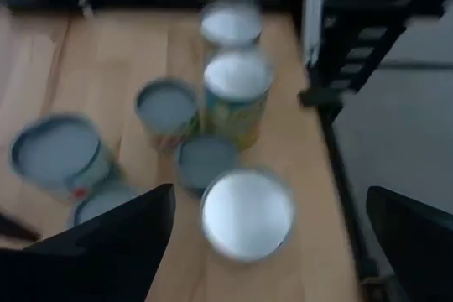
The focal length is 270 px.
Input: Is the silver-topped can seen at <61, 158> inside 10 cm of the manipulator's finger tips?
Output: no
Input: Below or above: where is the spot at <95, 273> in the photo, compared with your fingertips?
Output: below
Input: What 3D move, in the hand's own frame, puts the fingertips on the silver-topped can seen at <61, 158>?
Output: 16.3 cm to the left; 2.1 cm down; 10.4 cm forward
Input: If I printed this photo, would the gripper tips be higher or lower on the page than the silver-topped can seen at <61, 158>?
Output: lower
